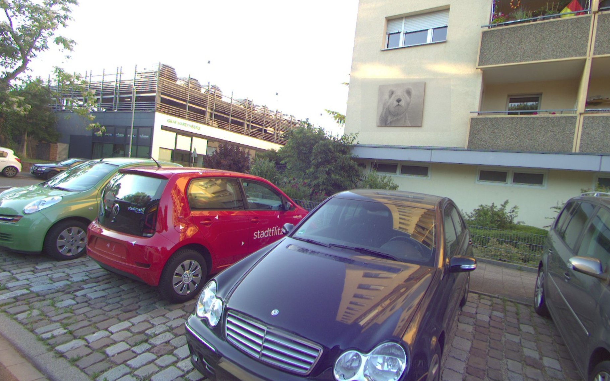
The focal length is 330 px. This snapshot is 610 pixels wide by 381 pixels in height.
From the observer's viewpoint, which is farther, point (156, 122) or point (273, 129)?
point (273, 129)

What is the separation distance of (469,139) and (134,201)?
10497mm

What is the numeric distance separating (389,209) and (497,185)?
9352 millimetres

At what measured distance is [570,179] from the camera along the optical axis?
9.78 m

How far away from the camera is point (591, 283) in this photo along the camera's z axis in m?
2.63

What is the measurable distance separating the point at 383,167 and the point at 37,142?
122 ft

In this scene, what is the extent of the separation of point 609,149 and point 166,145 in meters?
28.7

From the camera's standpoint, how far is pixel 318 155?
12.6 m

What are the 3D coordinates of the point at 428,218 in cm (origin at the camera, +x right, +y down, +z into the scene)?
(134, 29, 354)

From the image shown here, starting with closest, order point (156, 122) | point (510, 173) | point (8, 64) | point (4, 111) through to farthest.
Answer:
1. point (510, 173)
2. point (4, 111)
3. point (8, 64)
4. point (156, 122)

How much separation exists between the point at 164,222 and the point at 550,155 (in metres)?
10.5

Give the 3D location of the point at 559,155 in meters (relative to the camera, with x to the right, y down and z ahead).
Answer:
(7.26, -0.96, 9.32)

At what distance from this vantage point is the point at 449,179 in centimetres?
1166

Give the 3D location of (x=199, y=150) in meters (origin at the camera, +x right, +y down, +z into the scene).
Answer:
(-10.19, -3.66, 31.75)

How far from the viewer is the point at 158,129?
28096 mm

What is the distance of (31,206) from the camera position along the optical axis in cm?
466

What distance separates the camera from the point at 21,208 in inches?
183

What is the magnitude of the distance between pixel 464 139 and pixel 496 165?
62.0 inches

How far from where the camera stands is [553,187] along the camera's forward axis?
9995mm

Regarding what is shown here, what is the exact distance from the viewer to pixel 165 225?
353 centimetres

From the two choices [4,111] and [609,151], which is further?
[4,111]

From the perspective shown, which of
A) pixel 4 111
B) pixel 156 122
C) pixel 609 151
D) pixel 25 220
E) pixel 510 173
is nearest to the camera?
pixel 25 220

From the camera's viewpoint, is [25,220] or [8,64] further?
[8,64]
